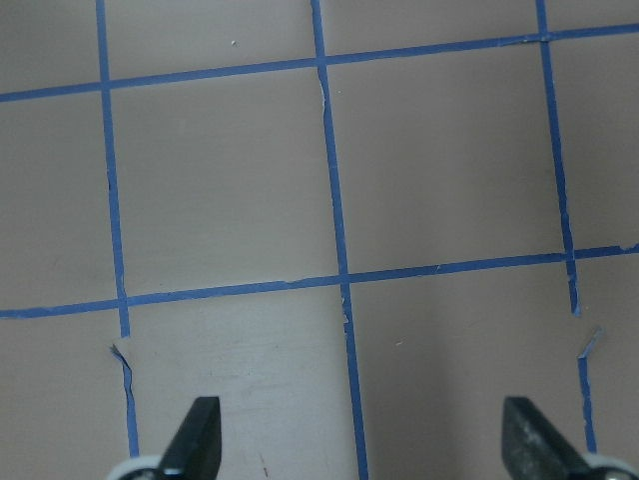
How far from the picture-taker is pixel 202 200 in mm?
498

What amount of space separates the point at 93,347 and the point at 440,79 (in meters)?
0.472

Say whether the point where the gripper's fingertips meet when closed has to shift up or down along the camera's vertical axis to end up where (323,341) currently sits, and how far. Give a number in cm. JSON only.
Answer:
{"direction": "down", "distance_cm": 5.0}

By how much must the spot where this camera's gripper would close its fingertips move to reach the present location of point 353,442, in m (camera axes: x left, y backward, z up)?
(-0.020, -0.326, -0.155)

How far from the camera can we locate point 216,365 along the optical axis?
49.2cm

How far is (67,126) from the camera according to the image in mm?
504

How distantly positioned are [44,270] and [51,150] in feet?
0.429

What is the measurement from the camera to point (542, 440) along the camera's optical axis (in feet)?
0.390

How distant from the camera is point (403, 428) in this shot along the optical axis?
486 mm

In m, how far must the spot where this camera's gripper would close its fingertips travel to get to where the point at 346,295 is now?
0.332

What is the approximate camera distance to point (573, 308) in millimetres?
488

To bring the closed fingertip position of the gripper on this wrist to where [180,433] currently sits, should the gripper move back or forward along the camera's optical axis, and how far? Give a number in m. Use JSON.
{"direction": "back", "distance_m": 0.038}

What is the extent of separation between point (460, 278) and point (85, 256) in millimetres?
404

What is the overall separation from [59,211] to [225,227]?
18.2 cm

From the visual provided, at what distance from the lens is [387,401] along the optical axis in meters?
0.487

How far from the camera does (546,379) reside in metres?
0.486

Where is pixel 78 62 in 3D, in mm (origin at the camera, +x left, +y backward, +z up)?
(270, -506, 194)

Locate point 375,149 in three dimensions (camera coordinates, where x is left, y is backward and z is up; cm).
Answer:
(-5.6, -49.7, 9.6)

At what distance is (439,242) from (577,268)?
0.148 m

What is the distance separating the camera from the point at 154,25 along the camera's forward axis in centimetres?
50.6

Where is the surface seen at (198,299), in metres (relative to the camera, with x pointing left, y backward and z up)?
(0.135, -0.495, -0.065)

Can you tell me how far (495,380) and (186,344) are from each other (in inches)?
13.00
